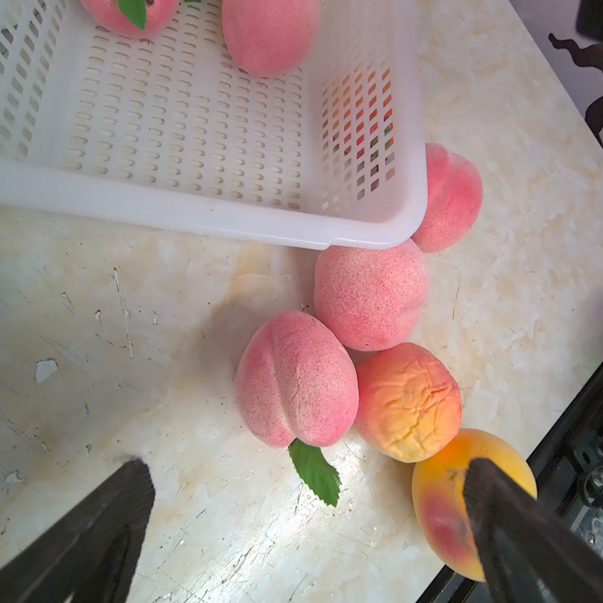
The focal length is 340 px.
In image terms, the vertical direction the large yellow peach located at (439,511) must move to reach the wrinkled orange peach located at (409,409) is up.
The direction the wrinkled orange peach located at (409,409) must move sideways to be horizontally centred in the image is left.
